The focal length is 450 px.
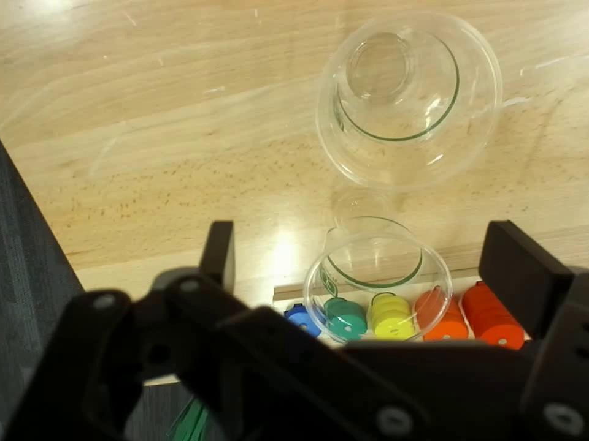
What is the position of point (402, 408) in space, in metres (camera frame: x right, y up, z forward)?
(0.016, -0.029, 0.069)

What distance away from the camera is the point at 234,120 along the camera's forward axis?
35.2 centimetres

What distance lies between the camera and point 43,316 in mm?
1701

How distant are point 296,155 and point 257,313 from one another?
27.8 cm

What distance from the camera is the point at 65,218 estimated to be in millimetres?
407

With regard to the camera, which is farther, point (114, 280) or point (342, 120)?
point (114, 280)

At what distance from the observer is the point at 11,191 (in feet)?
4.709

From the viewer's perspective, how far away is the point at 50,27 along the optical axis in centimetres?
32.8

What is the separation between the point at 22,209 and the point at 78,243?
1260mm

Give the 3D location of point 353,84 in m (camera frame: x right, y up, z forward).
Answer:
(0.043, 0.101, 0.333)

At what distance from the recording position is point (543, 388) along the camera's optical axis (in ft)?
0.241

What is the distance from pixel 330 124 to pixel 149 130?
0.145m

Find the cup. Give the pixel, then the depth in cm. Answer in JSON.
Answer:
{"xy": [378, 270], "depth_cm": 41.1}

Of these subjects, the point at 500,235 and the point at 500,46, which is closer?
the point at 500,235

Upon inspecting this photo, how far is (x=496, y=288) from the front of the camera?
153 millimetres

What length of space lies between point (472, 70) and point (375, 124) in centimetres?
7.6

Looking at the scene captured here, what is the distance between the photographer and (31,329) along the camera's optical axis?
5.708ft

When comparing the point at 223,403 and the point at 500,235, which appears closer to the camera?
the point at 223,403
